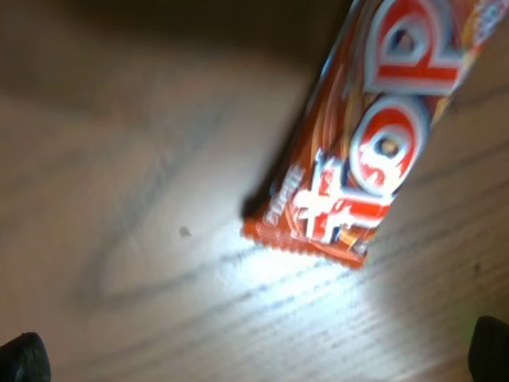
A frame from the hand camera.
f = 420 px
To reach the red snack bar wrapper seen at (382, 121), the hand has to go right.
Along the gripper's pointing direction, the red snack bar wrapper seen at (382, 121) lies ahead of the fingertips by 6.4 cm.
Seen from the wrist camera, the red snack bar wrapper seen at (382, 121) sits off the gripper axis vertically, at 4.1 cm up.
